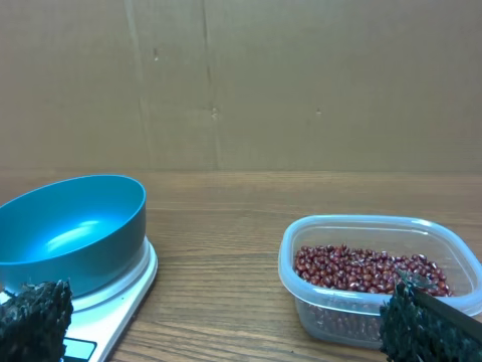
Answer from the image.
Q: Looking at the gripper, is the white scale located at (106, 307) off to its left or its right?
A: left
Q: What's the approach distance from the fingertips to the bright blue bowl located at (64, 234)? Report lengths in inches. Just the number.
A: 10.1
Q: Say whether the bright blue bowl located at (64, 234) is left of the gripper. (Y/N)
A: Y
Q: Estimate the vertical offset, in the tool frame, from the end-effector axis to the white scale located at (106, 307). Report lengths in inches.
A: down 6.8
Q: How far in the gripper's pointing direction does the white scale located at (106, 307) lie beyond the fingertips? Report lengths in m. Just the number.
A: 0.162
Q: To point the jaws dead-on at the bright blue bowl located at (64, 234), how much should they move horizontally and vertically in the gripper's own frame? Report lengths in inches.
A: left 8.1, down 6.0
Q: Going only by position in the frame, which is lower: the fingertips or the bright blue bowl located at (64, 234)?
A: the fingertips
